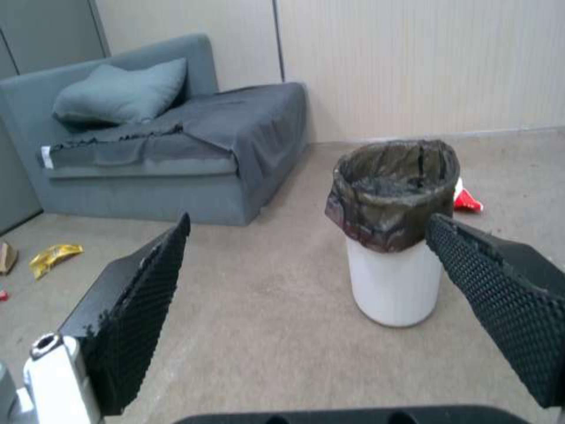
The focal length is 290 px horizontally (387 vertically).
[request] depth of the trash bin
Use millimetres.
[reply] ~589 mm
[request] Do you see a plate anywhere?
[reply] No
